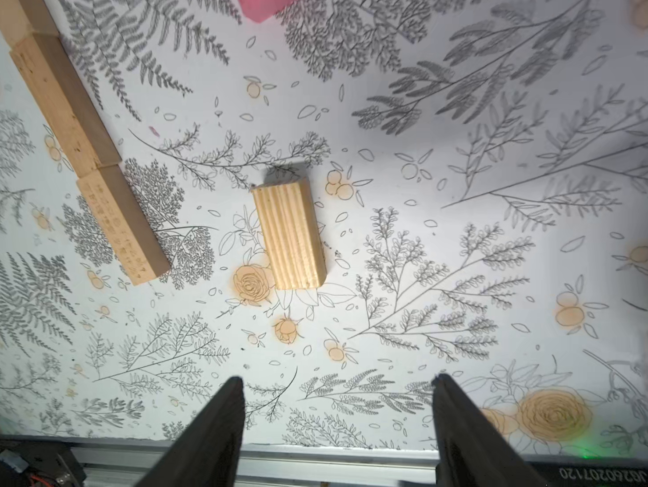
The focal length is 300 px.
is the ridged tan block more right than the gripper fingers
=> no
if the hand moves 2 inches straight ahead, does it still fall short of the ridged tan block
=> yes
